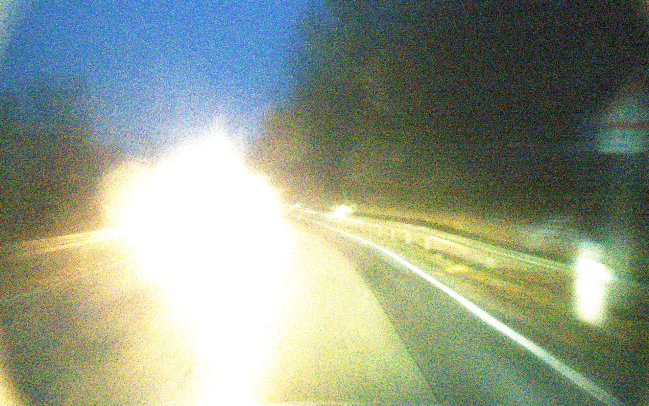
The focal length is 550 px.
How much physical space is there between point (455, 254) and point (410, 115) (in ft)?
53.1

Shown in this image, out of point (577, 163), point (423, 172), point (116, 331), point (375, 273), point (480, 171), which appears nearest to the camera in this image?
point (116, 331)

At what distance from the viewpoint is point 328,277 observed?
452 inches

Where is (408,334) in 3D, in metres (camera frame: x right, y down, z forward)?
(0.93, 1.52, 6.47)

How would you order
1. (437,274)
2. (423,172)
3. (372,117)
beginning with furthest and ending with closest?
1. (372,117)
2. (423,172)
3. (437,274)

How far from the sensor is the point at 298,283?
10424 millimetres

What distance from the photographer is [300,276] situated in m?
11.4

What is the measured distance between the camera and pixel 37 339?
21.1ft

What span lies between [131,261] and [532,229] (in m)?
11.5

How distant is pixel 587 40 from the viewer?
766cm

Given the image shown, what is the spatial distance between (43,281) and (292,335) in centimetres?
634

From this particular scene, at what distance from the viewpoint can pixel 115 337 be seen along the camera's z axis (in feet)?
21.6

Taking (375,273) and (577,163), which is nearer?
(577,163)

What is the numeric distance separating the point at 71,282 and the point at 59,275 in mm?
1324

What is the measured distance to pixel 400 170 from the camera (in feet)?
127

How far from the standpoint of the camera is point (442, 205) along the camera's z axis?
891 inches

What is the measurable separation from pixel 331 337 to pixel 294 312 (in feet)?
4.44

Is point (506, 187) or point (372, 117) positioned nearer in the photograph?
point (506, 187)

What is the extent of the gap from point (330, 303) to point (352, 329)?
5.48 ft

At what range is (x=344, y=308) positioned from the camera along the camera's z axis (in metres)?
8.21

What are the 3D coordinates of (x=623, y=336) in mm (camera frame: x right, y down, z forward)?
(3338, 1480, 6199)

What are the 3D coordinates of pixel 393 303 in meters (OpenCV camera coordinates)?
(1.00, 1.54, 8.56)

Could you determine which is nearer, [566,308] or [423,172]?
[566,308]
